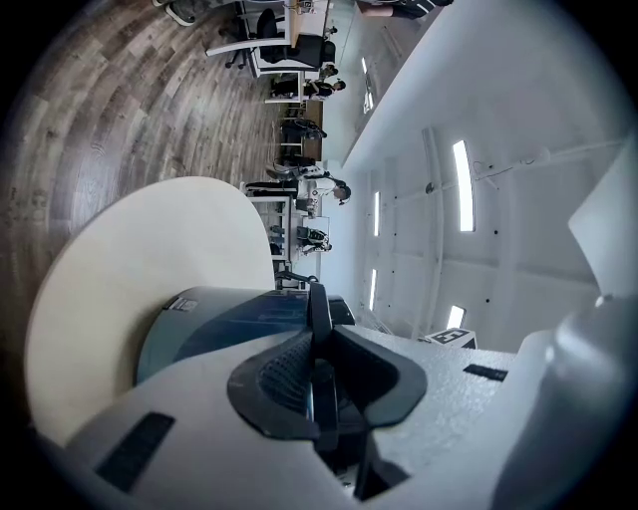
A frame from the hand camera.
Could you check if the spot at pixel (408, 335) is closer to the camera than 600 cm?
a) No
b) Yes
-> b
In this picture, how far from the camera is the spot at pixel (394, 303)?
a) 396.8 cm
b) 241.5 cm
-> a
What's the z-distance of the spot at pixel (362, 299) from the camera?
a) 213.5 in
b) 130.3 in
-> a
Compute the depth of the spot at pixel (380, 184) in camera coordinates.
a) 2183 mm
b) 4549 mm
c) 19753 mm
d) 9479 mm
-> b
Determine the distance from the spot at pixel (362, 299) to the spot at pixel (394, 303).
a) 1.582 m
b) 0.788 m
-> a
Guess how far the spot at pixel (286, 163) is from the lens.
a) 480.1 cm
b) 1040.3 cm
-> a
